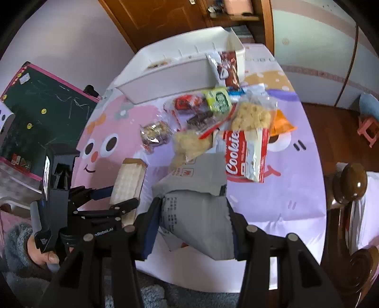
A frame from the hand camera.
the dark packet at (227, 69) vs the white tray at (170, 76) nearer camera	The dark packet.
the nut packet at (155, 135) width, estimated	5.6 cm.
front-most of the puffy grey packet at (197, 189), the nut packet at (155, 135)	The puffy grey packet.
